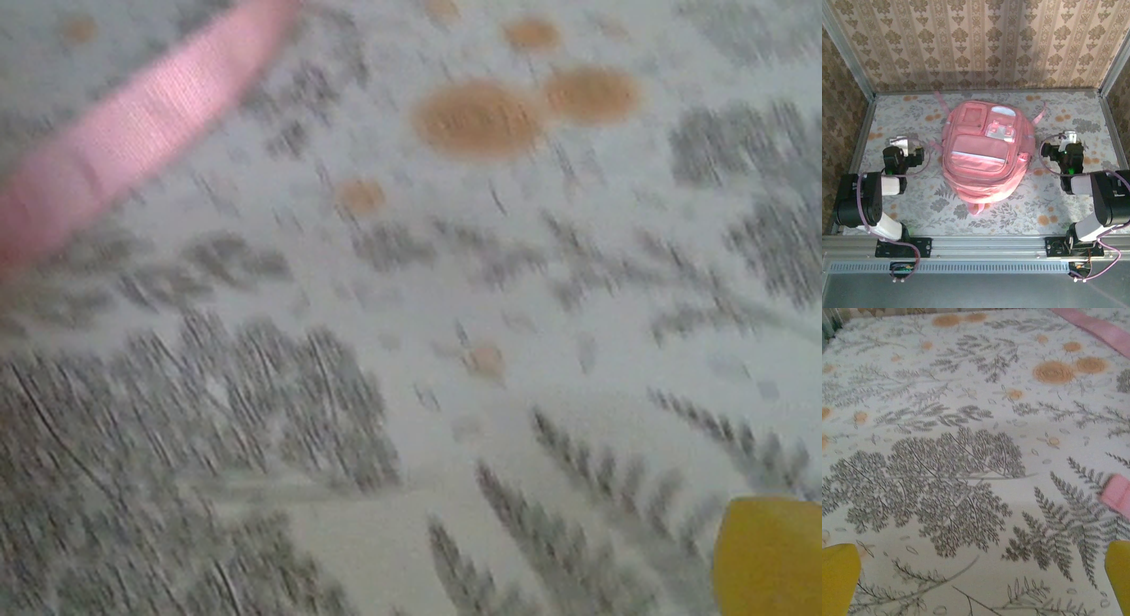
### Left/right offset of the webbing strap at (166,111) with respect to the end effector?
4.0 cm to the left

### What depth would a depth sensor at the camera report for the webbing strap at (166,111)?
26.1 cm

